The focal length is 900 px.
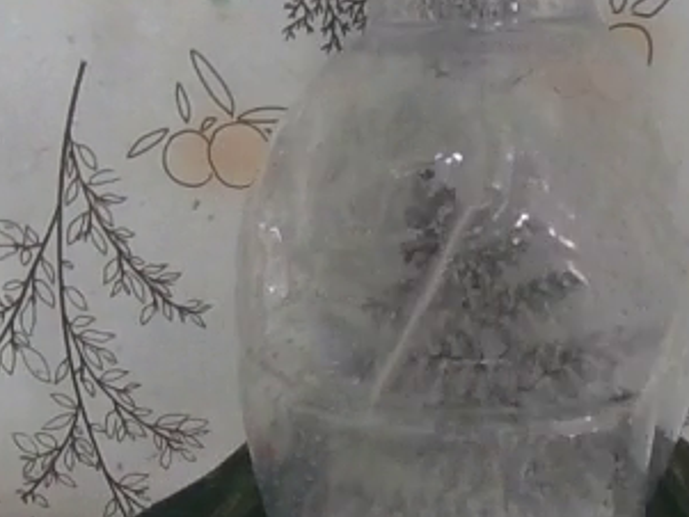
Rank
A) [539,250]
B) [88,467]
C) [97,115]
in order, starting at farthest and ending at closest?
[88,467]
[97,115]
[539,250]

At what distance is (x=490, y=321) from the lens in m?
0.11

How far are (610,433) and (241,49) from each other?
0.08 m

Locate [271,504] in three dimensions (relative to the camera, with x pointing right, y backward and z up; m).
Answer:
(-0.008, -0.106, -0.029)

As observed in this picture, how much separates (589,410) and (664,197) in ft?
0.15

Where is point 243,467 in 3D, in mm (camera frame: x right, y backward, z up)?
(-13, -115, -27)

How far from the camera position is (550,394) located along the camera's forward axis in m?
0.11

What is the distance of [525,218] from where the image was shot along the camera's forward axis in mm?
105

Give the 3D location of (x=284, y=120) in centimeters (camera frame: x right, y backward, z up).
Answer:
(-0.9, -13.9, 2.1)

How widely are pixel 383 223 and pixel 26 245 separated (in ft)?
0.22

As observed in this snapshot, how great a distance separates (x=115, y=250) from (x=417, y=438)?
6.4cm

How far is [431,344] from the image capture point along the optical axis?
107 mm

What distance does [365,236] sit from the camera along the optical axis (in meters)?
0.11

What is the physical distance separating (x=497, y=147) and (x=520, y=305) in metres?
0.02

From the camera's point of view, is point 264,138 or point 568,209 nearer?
point 568,209

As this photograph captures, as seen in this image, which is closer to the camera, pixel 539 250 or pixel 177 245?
pixel 539 250

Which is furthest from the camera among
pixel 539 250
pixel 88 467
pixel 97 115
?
pixel 88 467

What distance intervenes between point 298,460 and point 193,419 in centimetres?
4.7

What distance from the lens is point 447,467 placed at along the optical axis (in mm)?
108

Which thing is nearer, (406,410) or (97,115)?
(406,410)

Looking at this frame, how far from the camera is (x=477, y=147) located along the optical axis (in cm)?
10.7

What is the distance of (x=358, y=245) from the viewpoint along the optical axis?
0.11 meters

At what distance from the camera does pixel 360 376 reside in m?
0.11
